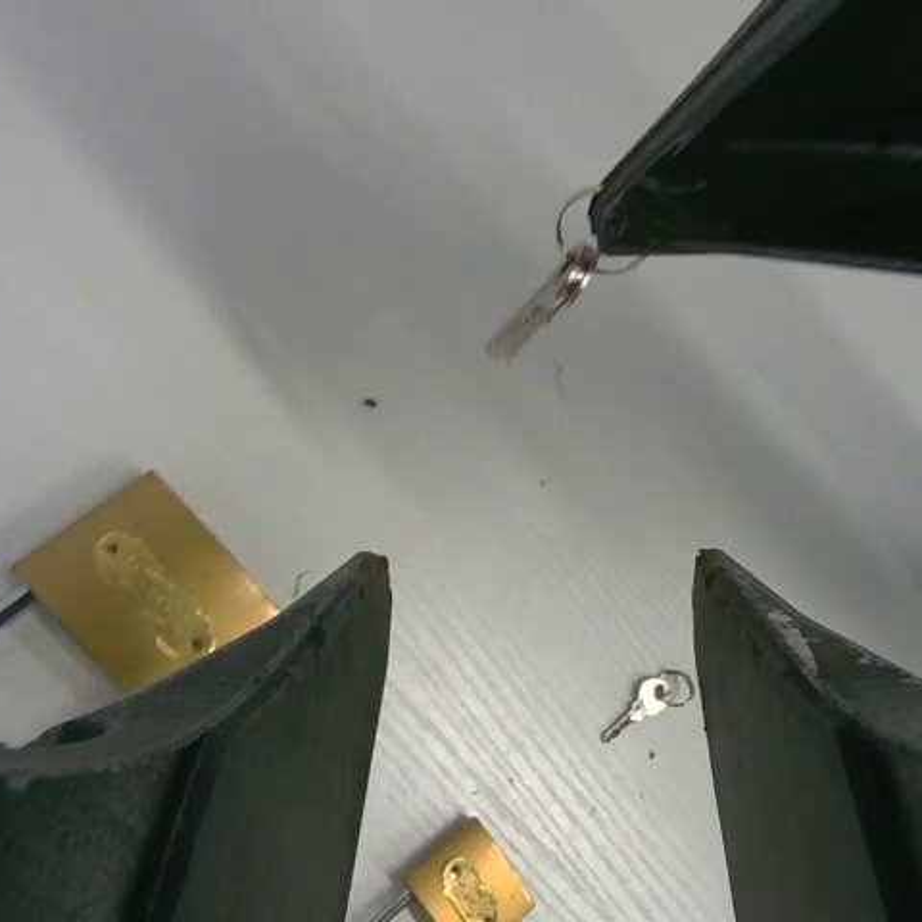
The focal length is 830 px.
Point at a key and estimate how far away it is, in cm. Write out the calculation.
Pixel: (648, 705)
Edge pixels: (606, 742), (667, 680)
Span in pixels = √((667 − 606)² + (742 − 680)²) = 87 px
Real span ≈ 3.5 cm
Distance from the camera = focal length × real span ÷ span in pixels = 830 × 3.5 ÷ 87 = 33.4 cm
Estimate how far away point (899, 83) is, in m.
0.15
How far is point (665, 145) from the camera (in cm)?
16.9
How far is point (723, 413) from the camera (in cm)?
38.4
